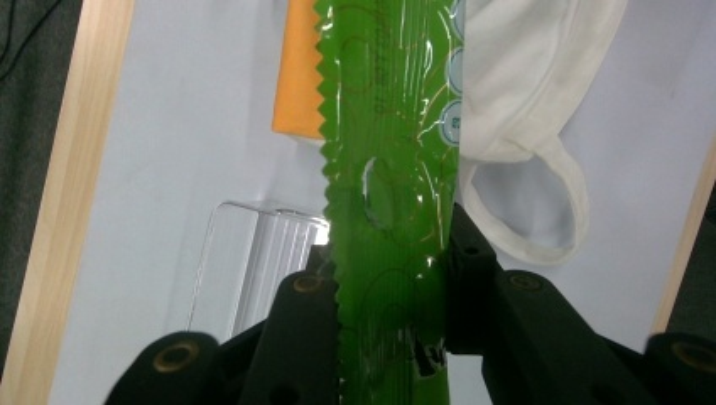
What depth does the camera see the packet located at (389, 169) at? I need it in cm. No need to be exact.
8
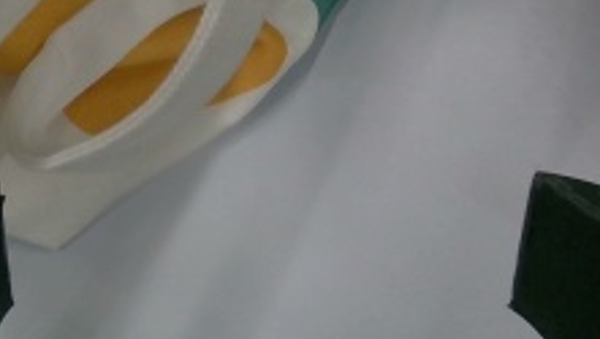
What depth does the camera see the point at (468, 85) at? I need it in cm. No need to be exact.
31
